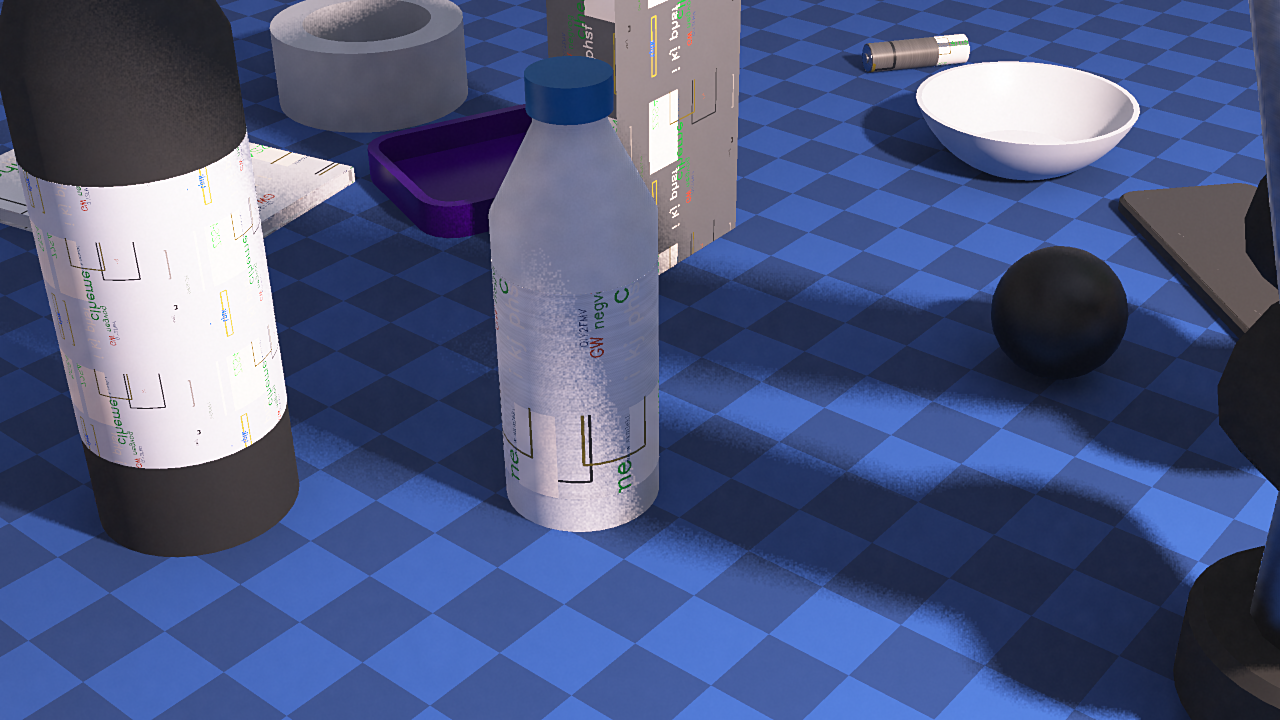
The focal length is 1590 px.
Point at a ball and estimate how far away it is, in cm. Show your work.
Location: (1059, 312)
Edges: (999, 282), (1119, 342)
Apparent span = √((1119 - 999)² + (342 - 282)²) = 134 px
Real span ≈ 5.5 cm
Depth = focal length · real span / apparent span = 1590 · 5.5 / 134 = 65.3 cm
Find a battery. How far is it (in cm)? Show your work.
Location: (915, 53)
Edges: (862, 58), (968, 48)
Apparent span = √((968 - 862)² + (58 - 48)²) = 106 px
Real span ≈ 6.9 cm
Depth = focal length · real span / apparent span = 1590 · 6.9 / 106 = 103.5 cm
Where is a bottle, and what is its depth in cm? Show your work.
Location: (576, 309)
Edges: (571, 56), (577, 531)
Apparent span = √((577 - 571)² + (531 - 56)²) = 475 px
Real span ≈ 17.6 cm
Depth = focal length · real span / apparent span = 1590 · 17.6 / 475 = 58.9 cm
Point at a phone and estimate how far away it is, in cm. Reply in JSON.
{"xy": [1205, 245], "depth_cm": 77.4}
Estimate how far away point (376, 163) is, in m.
0.85
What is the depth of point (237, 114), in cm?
53.3
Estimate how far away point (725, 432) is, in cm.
65.4
